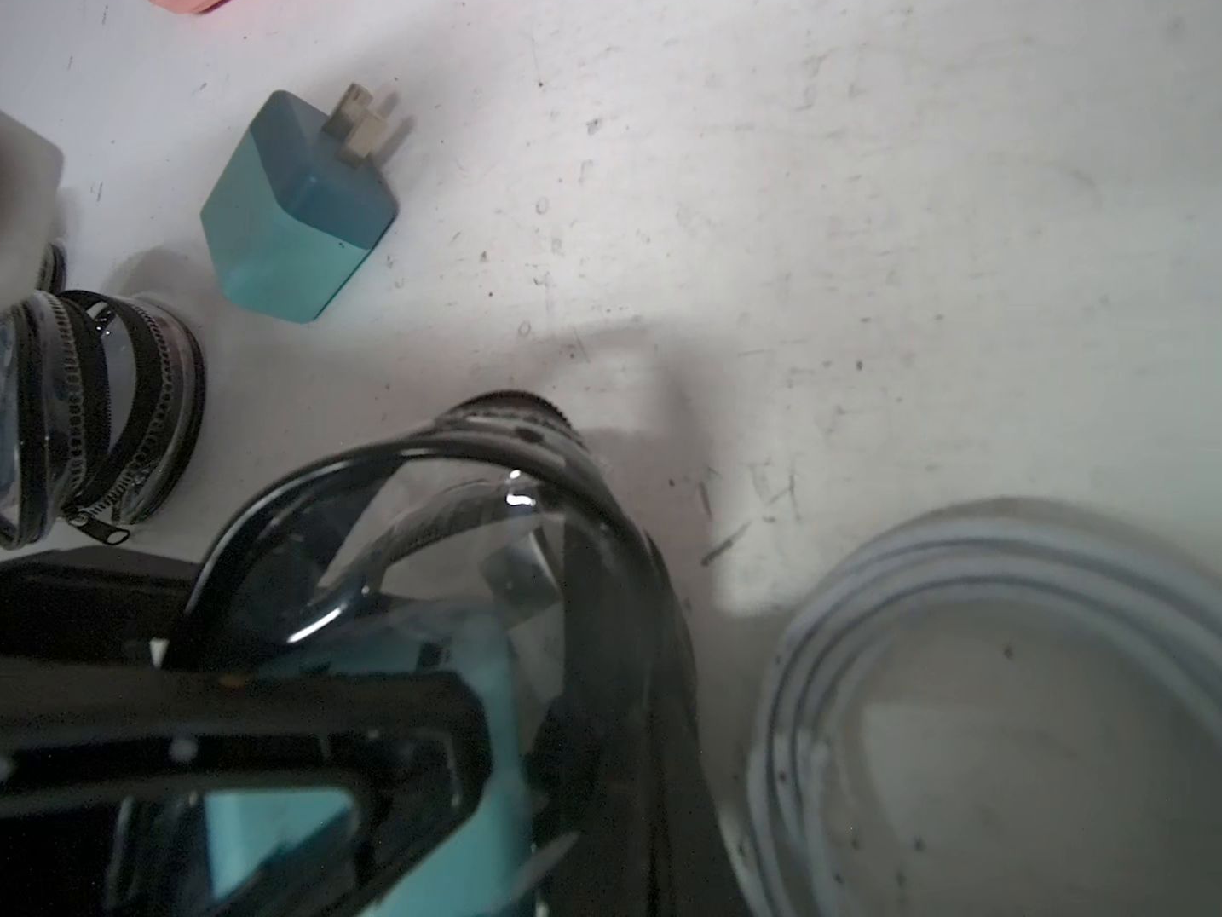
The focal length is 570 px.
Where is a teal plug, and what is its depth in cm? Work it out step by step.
Pixel: (299, 211)
Edges: (242, 306), (368, 94)
Span in the image = sqrt((368 - 242)^2 + (306 - 94)^2) = 247 px
Real span: about 6.5 cm
Depth = focal length * real span / span in the image = 570 * 6.5 / 247 = 15.0 cm
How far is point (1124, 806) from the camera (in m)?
0.07
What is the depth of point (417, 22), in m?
0.18
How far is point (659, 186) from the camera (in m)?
0.13
